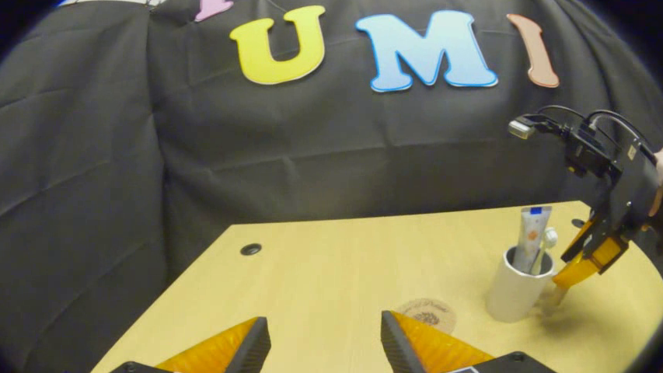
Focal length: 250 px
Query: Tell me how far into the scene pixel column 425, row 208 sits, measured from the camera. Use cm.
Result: 72.5 cm
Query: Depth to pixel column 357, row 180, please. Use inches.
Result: 29.6 in
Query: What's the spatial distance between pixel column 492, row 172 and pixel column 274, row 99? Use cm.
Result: 71.3 cm
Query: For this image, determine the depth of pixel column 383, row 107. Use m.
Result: 0.691 m
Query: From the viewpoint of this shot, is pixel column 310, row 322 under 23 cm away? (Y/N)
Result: N
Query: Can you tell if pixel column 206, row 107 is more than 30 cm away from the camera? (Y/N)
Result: Y
